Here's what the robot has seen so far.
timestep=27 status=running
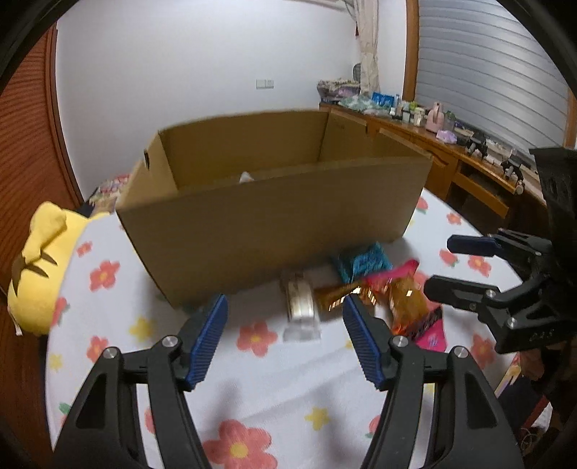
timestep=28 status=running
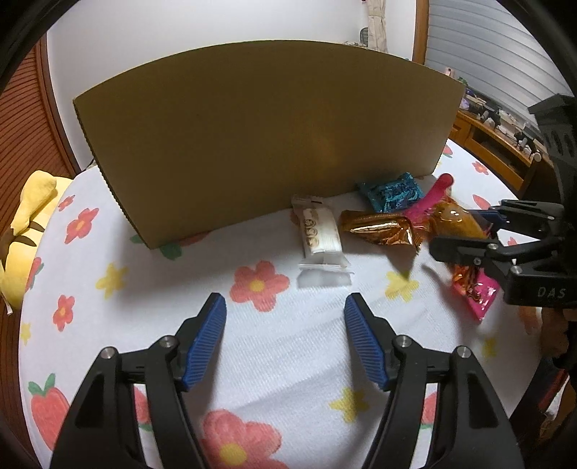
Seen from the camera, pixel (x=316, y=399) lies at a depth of 4 in.
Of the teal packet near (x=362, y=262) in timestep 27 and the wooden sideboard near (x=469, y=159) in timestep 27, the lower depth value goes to the teal packet.
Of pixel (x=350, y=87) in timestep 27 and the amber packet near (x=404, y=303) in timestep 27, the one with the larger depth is pixel (x=350, y=87) in timestep 27.
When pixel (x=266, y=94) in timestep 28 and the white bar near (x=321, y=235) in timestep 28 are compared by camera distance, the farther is the white bar near (x=321, y=235) in timestep 28.
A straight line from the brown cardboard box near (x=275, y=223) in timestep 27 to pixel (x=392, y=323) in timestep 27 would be 6 in long.
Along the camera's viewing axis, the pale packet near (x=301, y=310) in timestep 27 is 7 in out.
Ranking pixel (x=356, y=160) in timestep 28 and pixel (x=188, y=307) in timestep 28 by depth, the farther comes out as pixel (x=356, y=160) in timestep 28.
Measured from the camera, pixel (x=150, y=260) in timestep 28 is 6 in away.
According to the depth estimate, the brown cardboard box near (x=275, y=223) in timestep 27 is 7 in from the camera.
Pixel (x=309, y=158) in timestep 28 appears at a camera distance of 6 in.
